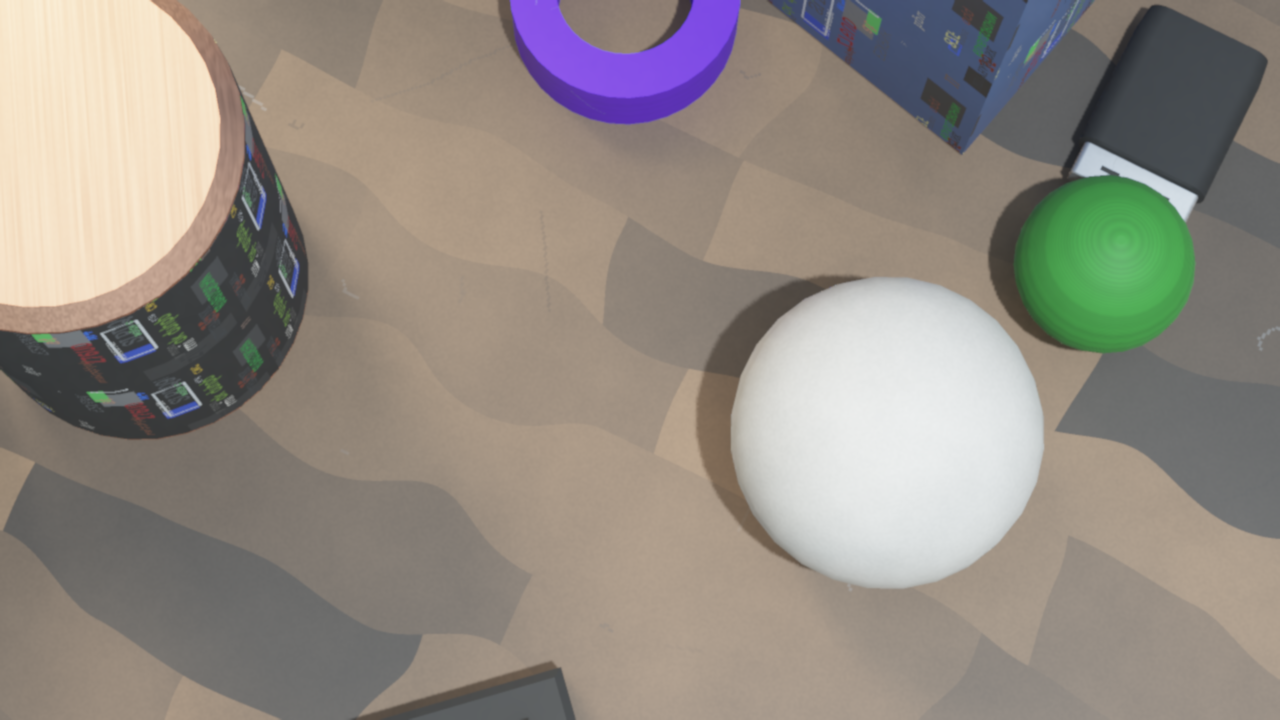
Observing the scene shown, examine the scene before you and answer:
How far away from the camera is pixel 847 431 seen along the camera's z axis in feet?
1.68

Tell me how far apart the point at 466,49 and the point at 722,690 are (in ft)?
0.53

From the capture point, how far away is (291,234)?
552 millimetres

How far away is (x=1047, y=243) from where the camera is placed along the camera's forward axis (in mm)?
555

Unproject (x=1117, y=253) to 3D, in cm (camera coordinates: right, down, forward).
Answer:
(10.3, -2.3, 54.8)

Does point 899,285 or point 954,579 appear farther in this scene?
point 954,579

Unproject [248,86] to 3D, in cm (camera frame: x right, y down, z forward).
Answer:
(-9.2, -6.4, 59.6)

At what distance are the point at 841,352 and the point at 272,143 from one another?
155mm

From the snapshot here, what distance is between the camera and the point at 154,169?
1.565 feet

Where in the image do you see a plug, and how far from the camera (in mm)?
[1171,107], 585 mm

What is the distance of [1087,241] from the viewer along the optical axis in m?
0.55

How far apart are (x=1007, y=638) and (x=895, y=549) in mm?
61

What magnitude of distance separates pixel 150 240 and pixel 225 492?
11.4 cm

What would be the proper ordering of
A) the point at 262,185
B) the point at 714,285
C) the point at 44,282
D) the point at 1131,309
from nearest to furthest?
the point at 44,282 < the point at 262,185 < the point at 1131,309 < the point at 714,285

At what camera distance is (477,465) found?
0.58 m

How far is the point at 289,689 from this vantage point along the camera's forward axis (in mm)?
565

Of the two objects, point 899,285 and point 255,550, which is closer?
point 899,285

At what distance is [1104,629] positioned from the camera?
569mm
